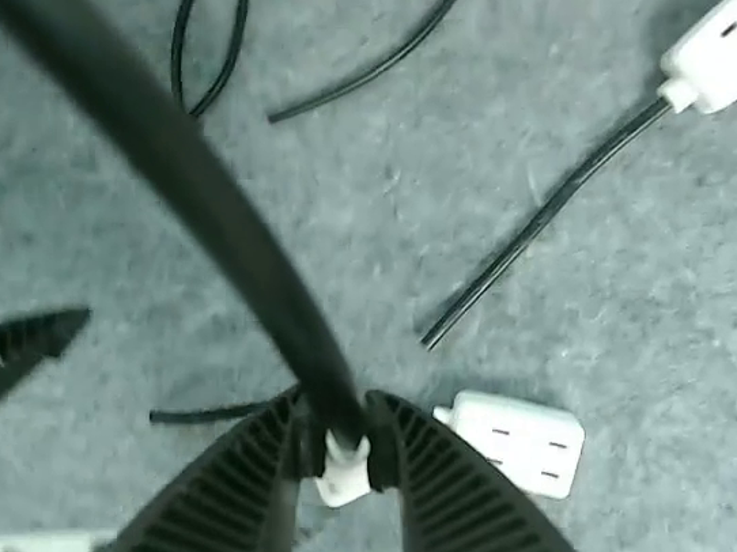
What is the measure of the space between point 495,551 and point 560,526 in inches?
7.25

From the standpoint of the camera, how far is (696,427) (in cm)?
23.2

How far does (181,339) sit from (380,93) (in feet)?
0.416

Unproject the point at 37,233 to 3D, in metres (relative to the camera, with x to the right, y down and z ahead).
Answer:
(-0.135, -0.017, 0.259)

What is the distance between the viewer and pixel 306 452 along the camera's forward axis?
0.114 meters

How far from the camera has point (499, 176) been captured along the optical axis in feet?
0.762

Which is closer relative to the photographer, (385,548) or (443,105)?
(443,105)

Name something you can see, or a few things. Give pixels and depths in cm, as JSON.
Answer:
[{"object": "white outlet socket", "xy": [520, 441], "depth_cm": 22.3}, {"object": "small white plug", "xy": [340, 479], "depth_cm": 12.5}]

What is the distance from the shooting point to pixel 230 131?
244 millimetres

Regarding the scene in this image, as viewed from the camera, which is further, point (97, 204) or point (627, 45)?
point (97, 204)

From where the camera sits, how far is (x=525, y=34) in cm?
22.7

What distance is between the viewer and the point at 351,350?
0.247 metres

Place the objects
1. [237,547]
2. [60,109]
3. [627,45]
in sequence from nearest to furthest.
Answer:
[237,547], [627,45], [60,109]

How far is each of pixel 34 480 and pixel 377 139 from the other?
0.680ft

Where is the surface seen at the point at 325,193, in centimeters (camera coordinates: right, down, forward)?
(-1.7, -3.2, 24.1)

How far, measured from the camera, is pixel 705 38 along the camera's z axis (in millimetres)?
202

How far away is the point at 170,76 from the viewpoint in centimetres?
24.5

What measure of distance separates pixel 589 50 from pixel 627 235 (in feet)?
0.228
